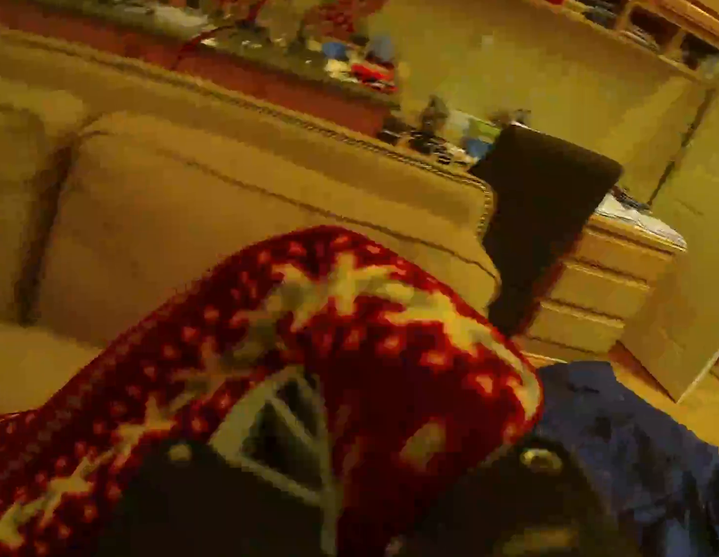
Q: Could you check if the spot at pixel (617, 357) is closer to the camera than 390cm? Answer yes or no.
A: yes
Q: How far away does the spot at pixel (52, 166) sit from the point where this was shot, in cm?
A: roughly 60.9cm
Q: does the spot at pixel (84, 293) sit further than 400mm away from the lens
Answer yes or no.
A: yes
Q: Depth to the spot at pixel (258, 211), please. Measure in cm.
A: roughly 63.5cm
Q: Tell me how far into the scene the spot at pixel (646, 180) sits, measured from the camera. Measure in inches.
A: roughly 91.1in
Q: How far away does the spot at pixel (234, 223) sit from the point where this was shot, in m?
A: roughly 0.622m
